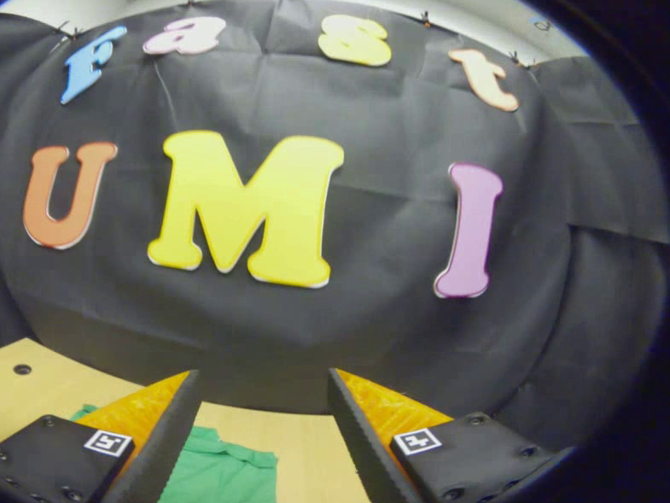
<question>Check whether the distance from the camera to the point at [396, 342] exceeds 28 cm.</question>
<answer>yes</answer>
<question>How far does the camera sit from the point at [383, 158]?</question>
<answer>50.3 cm</answer>
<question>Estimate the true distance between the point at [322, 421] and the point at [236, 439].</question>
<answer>19.8 cm</answer>
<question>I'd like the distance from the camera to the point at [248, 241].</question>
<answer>45.7 cm</answer>
